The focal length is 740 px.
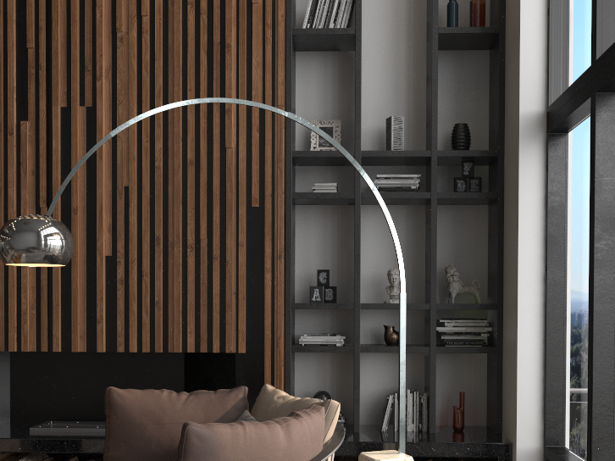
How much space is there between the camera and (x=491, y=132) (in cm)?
526

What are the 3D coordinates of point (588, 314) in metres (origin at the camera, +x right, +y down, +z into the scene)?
(1.53, 0.46, 3.98)

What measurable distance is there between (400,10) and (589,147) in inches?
78.2

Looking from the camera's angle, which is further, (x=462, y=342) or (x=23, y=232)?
(x=462, y=342)

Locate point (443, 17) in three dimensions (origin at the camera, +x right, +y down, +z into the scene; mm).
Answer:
(968, -1499, 5462)

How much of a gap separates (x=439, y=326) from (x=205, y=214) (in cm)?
177

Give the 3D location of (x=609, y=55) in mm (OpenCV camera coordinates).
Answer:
(1395, -801, 3514)

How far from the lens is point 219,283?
4.86 metres

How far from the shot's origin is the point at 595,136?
3671 millimetres

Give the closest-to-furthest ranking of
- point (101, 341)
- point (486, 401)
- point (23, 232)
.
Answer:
point (23, 232) → point (101, 341) → point (486, 401)

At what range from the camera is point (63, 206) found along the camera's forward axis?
16.3ft

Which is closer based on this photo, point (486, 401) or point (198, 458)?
point (198, 458)

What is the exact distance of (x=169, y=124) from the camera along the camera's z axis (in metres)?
4.98

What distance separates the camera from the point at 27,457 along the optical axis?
476cm

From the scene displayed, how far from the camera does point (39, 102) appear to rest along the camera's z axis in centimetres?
506

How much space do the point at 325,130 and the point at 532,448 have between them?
100.0 inches

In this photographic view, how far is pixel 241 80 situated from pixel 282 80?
0.26m

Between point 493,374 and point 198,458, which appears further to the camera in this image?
point 493,374

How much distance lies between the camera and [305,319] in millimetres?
5301

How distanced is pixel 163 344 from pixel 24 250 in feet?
5.99

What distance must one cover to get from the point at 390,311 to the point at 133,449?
224 cm

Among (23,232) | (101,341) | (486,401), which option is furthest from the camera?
(486,401)

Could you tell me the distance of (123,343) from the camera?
15.9ft
